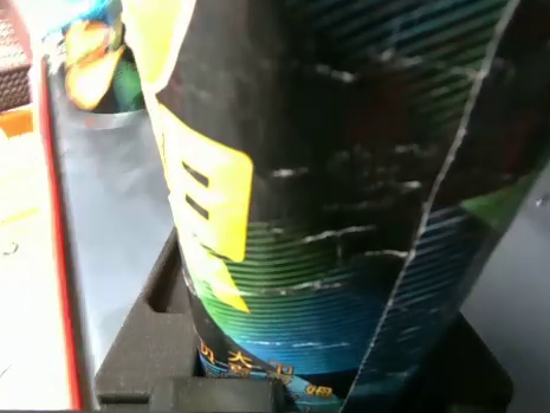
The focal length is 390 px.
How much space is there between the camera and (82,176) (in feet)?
1.022

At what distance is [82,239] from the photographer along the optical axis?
10.34 inches

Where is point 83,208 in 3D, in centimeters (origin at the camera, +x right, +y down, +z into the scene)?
(-14.5, 0.2, 28.4)

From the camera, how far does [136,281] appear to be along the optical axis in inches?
9.43

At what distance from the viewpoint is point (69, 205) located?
287 mm

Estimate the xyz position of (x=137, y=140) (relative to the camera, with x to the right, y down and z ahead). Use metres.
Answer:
(-0.125, -0.060, 0.345)

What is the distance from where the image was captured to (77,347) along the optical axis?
0.206 m

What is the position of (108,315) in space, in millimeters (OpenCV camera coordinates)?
(-98, 64, 222)

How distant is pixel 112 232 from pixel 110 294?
0.053m

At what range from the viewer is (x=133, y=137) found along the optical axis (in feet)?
1.133

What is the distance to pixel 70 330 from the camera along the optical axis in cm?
21.3

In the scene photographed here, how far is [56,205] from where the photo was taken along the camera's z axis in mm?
285

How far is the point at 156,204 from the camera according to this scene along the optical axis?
0.953 ft
